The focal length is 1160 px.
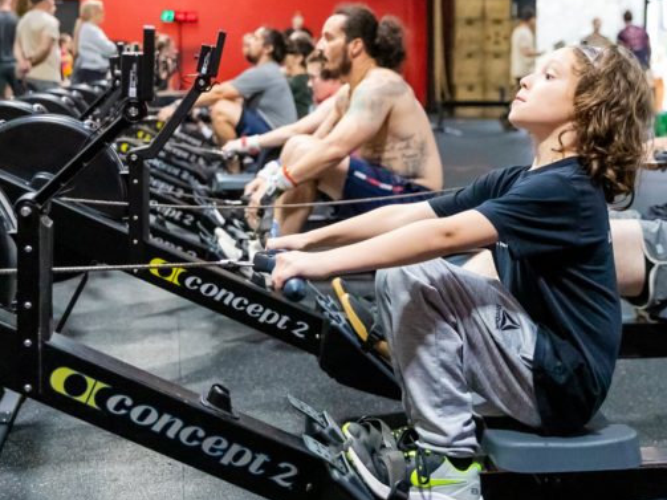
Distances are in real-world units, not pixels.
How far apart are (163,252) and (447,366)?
1.52 meters

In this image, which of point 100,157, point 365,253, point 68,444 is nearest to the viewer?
point 365,253

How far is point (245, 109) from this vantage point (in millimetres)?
7287

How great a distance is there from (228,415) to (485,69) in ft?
52.9

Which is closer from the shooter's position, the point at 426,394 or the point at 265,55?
the point at 426,394

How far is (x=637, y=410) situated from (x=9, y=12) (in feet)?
28.9

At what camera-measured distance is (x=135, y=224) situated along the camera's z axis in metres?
3.46

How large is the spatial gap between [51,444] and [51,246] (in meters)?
1.42

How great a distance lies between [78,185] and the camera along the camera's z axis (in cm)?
420

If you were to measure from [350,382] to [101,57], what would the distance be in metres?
7.02

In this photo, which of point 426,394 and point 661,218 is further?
point 661,218

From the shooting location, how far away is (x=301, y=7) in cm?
1841

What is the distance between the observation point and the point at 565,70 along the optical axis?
2211 millimetres

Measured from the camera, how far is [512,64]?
17000 millimetres

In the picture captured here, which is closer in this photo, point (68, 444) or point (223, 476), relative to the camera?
point (223, 476)

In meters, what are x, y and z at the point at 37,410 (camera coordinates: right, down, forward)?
(-0.93, 0.50, 3.69)

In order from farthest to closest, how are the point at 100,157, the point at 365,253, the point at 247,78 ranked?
the point at 247,78
the point at 100,157
the point at 365,253

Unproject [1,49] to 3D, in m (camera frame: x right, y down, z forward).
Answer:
(-3.10, -1.87, 10.96)

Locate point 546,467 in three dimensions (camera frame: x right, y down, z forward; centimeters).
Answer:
(40, 40, 215)

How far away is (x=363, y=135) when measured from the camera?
4405 millimetres

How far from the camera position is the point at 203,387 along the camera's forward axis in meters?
4.01

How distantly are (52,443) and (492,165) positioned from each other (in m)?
7.89

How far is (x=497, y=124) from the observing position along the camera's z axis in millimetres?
17708
